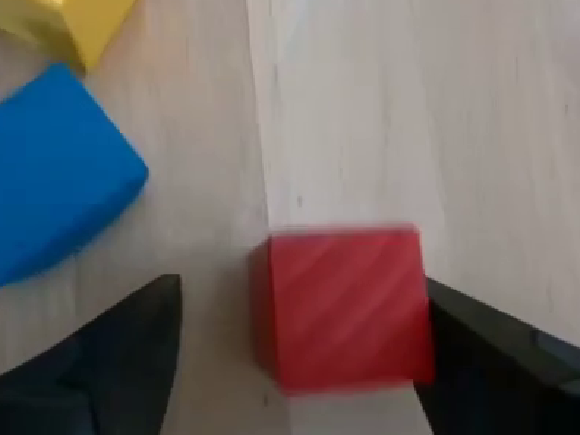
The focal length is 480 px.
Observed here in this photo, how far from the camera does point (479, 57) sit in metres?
0.138

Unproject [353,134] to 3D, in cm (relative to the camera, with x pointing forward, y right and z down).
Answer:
(12.6, 1.6, -2.2)

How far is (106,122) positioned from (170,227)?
0.101ft

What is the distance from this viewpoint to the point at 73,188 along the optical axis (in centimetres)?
8.8

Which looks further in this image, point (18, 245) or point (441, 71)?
point (441, 71)

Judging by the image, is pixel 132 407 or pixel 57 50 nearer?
pixel 132 407

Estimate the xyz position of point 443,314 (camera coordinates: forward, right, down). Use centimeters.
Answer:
(8.6, 2.6, 1.7)

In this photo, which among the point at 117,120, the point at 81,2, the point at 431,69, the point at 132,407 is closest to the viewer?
the point at 132,407

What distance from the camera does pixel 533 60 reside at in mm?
142

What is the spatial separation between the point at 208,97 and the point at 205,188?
0.94 inches

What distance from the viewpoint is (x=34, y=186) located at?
0.284 ft

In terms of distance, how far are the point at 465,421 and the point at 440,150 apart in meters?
0.073

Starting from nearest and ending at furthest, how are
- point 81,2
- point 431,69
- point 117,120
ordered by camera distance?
1. point 81,2
2. point 117,120
3. point 431,69

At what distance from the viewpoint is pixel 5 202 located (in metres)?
0.085

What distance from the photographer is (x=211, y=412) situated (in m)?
0.108

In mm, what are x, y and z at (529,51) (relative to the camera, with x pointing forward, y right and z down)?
(142, 68, -47)

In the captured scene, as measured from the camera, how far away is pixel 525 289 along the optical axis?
13.0 centimetres

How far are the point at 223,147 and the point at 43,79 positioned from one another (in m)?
0.044

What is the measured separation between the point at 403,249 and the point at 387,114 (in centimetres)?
5.3

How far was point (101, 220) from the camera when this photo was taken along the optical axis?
3.86 inches

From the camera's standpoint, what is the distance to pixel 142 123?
114 millimetres

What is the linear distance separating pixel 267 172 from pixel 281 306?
47 millimetres

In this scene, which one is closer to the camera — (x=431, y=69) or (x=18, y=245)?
(x=18, y=245)
